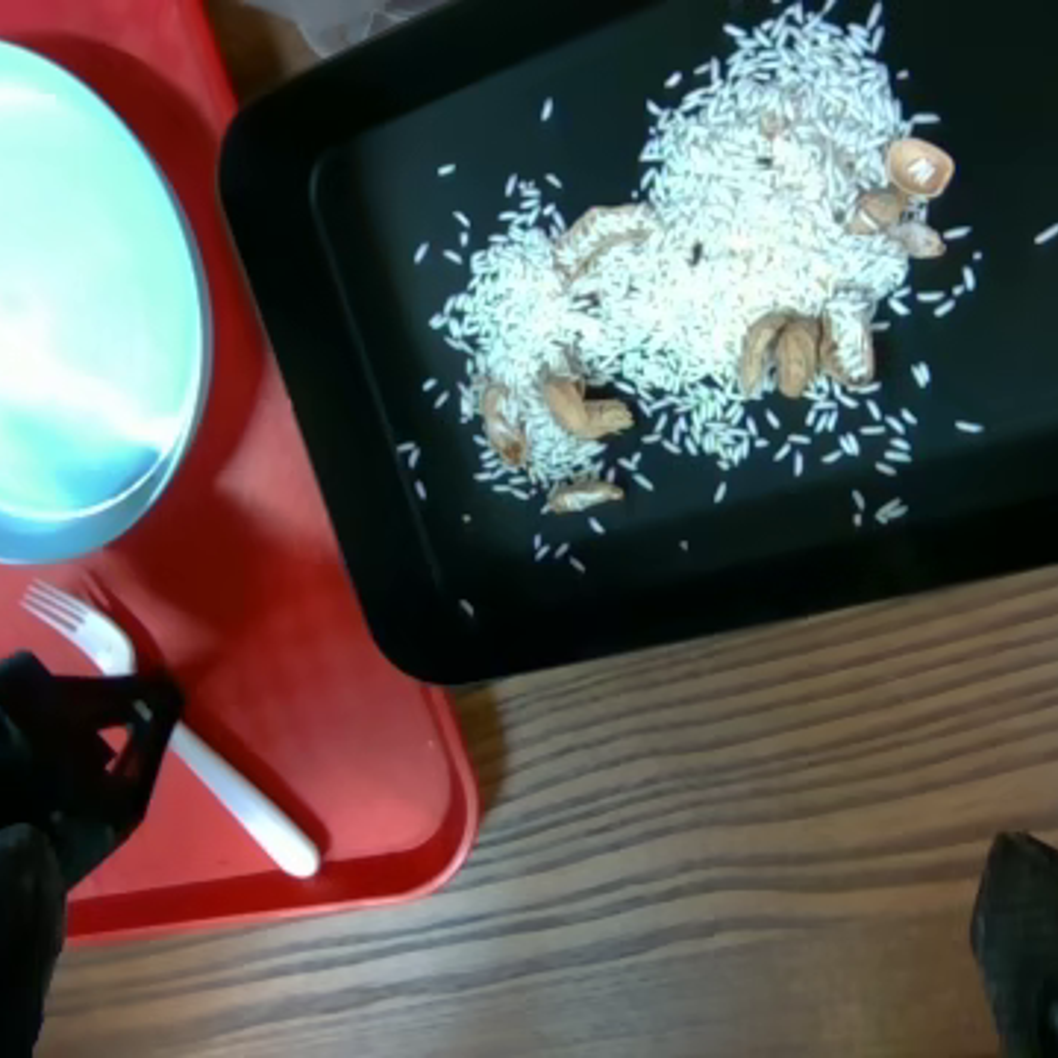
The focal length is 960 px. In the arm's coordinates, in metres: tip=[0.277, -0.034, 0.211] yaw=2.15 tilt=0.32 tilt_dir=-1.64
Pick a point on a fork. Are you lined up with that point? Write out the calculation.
Fork: pixel (86, 627)
Where the gripper would land: (699, 481)
Error right in the image ~ -0.236 m
Error up in the image ~ -0.073 m
Image right, in the arm's axes = (cos(yaw), sin(yaw)) = (cos(2.15), sin(2.15)) = (-0.547, 0.837)
Image up, in the arm's axes = (-sin(yaw), cos(yaw)) = (-0.837, -0.547)
Move = error right * image right + error up * image up = -0.236 * (-0.547, 0.837) + (-0.073) * (-0.837, -0.547) = (0.190, -0.158) m
New position = tip + move = (0.277, -0.034) + (0.190, -0.158) = (0.467, -0.192) m
Distance to move = sqrt(0.190**2 + (-0.158)**2) = 0.247 m
Lined up (within 0.02 m)? 0.247 >= 0.02, so no
